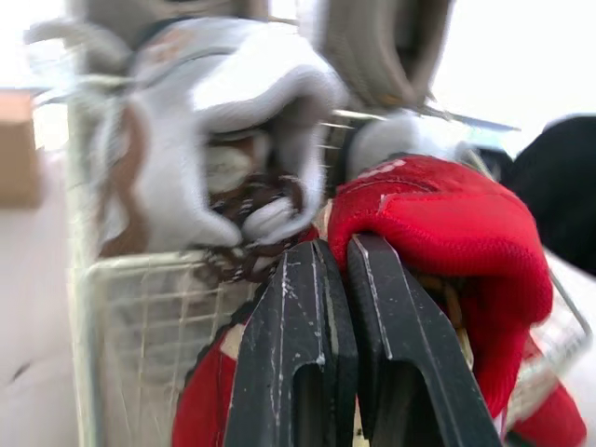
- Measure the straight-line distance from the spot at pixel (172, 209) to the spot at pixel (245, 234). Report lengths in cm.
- Looks like 2.6 cm.
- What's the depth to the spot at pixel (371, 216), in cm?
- Approximately 8.5 cm.
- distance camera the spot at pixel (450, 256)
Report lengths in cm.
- Estimated at 8.0 cm.
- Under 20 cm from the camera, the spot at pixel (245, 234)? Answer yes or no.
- yes
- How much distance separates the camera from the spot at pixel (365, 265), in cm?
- Maybe 7.3 cm.
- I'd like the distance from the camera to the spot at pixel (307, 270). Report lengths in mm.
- I'd estimate 69 mm.
